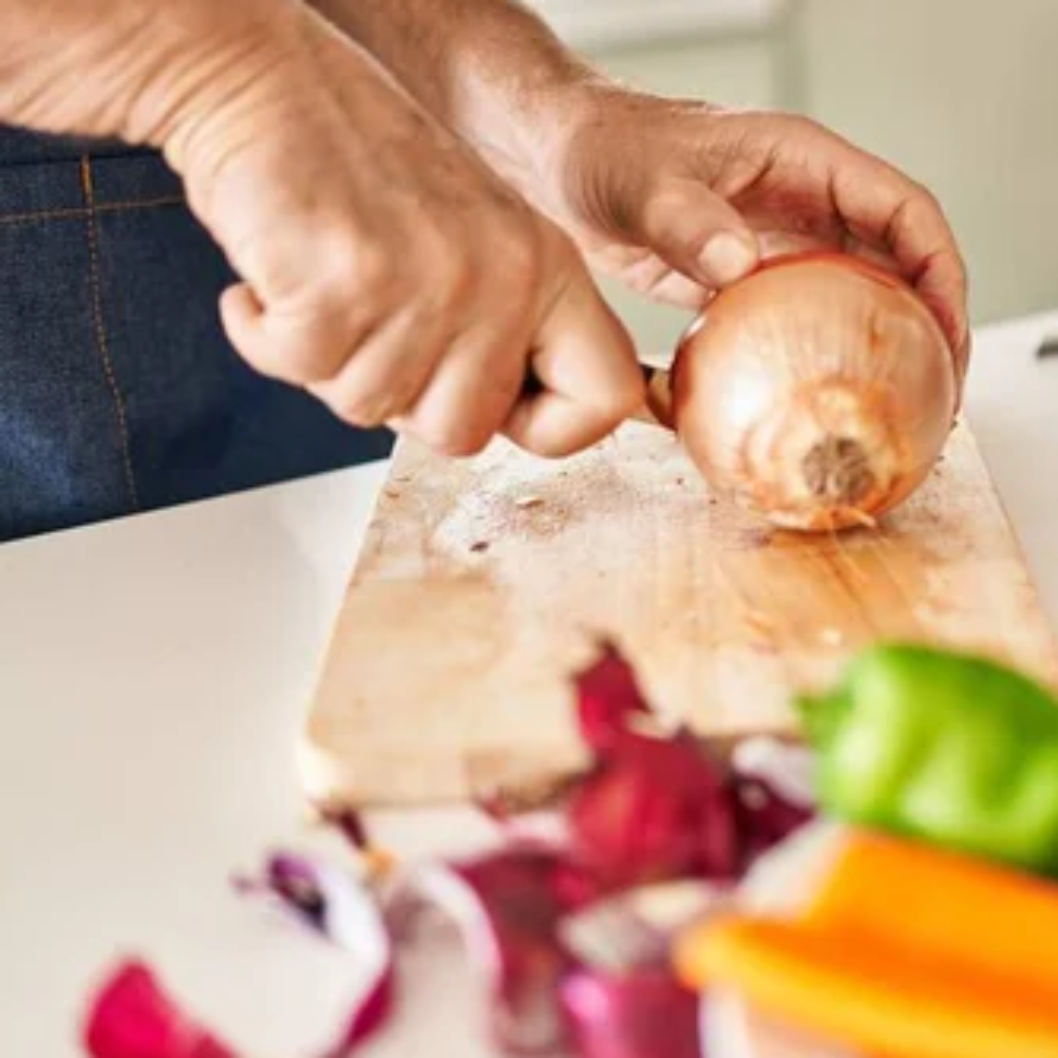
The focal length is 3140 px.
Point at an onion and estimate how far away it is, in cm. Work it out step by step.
Position in the image: (815, 391)
Endpoints: (673, 400), (958, 384)
Apparent size = sqrt((958 - 673)^2 + (400 - 384)^2) = 285 px
Physical size: about 8.5 cm
Distance = focal length * physical size / apparent size = 3140 * 8.5 / 285 = 93.6 cm
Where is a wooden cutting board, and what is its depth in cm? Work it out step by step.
Position in the image: (644, 587)
Endpoints: (327, 657), (1018, 549)
Apparent size = sqrt((1018 - 327)^2 + (657 - 549)^2) = 699 px
Physical size: about 20.4 cm
Distance = focal length * physical size / apparent size = 3140 * 20.4 / 699 = 91.6 cm
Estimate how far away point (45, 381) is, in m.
1.11
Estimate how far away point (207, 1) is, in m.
0.85
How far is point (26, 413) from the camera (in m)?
1.11
